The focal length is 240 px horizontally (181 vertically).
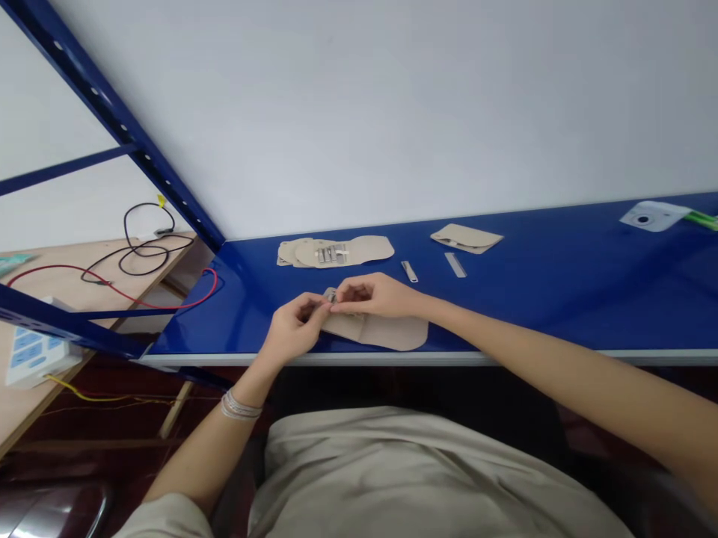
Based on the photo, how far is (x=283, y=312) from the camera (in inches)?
11.36

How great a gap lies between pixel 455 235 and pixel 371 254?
167 mm

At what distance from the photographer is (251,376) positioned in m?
0.260

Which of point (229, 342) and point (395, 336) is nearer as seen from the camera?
point (395, 336)

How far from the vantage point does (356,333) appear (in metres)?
0.319

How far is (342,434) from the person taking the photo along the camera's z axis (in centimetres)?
31.8

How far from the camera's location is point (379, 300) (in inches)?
12.08

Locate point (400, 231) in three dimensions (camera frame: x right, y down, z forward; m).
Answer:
(0.084, -0.108, 0.541)

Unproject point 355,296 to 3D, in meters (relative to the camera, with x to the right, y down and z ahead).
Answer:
(-0.007, 0.055, 0.354)

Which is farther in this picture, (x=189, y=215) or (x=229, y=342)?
(x=229, y=342)

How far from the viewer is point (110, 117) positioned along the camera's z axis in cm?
31.8

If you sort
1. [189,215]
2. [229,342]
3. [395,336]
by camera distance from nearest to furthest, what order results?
1. [395,336]
2. [189,215]
3. [229,342]

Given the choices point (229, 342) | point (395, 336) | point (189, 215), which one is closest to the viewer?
point (395, 336)

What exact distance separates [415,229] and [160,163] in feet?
1.769

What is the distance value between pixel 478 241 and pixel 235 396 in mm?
498

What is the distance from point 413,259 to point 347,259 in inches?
4.79

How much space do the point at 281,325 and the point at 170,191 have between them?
46.2 cm

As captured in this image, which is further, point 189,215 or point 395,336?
point 189,215

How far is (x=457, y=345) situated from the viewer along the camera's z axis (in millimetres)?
330

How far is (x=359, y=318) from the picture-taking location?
1.135ft

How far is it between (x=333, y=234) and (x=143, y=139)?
42.4cm

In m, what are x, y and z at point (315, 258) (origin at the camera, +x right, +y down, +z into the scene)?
(-0.088, -0.027, 0.462)

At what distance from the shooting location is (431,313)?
305mm
